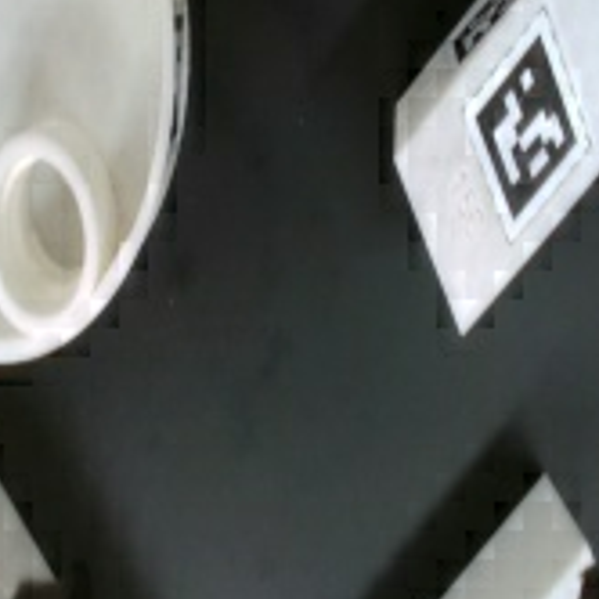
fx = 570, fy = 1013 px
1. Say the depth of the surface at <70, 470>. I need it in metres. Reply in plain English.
The depth of the surface at <70, 470> is 0.199 metres.
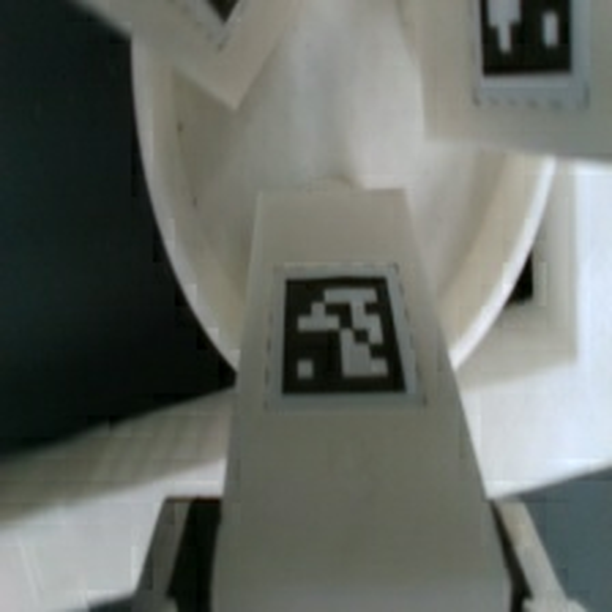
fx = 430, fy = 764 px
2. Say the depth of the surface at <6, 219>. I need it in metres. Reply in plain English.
The depth of the surface at <6, 219> is 0.148 metres.
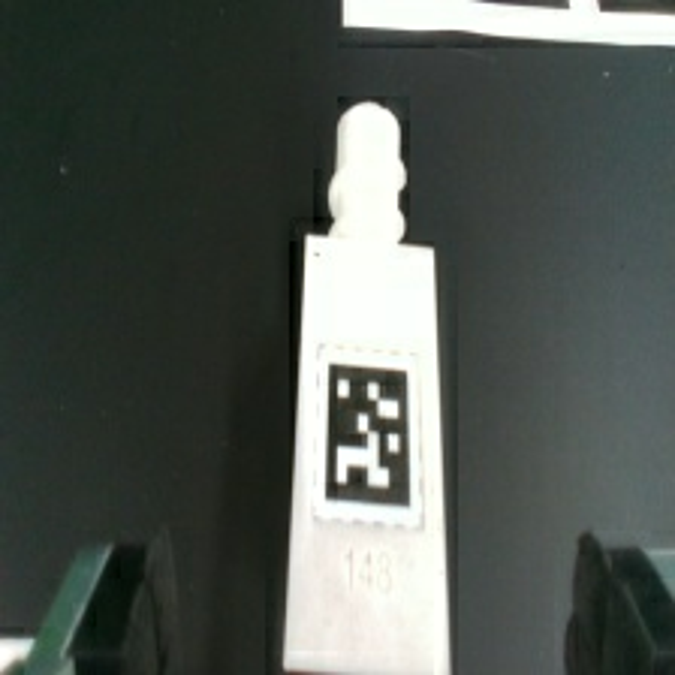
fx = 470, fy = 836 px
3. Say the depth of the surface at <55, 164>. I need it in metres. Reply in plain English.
The depth of the surface at <55, 164> is 0.176 metres.
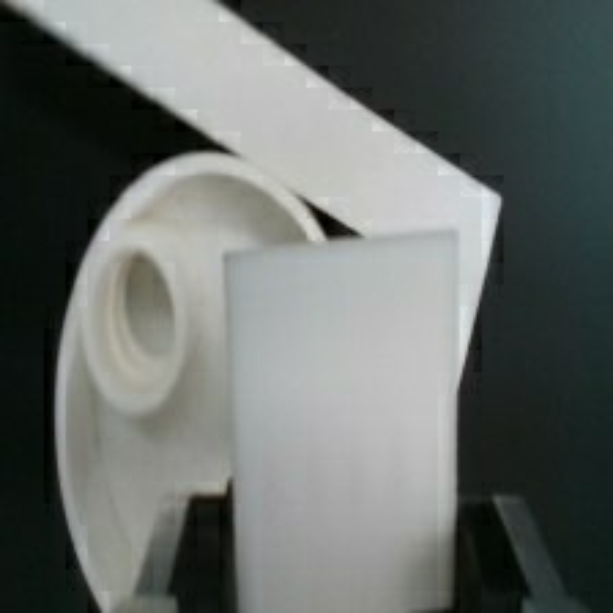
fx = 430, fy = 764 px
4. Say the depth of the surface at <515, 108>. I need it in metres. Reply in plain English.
The depth of the surface at <515, 108> is 0.159 metres.
